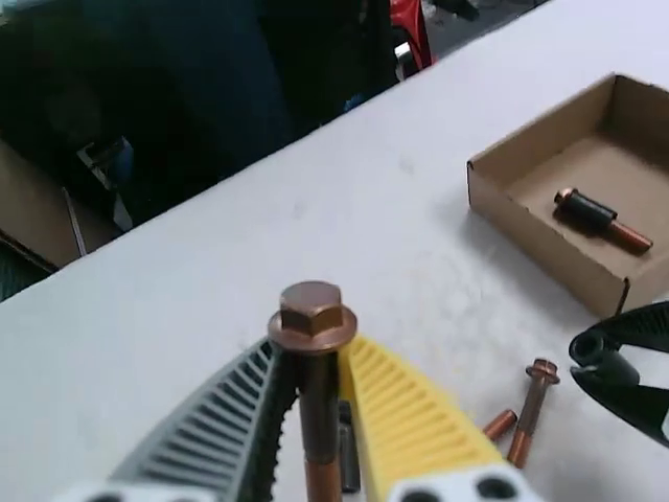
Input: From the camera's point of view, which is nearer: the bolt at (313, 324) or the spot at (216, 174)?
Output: the bolt at (313, 324)
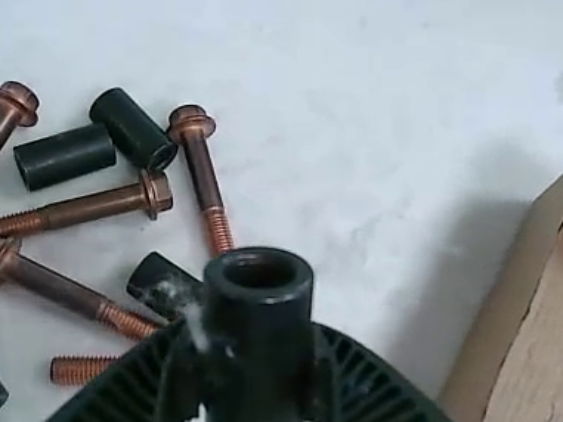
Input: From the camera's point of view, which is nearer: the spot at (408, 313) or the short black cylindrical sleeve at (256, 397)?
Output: the short black cylindrical sleeve at (256, 397)
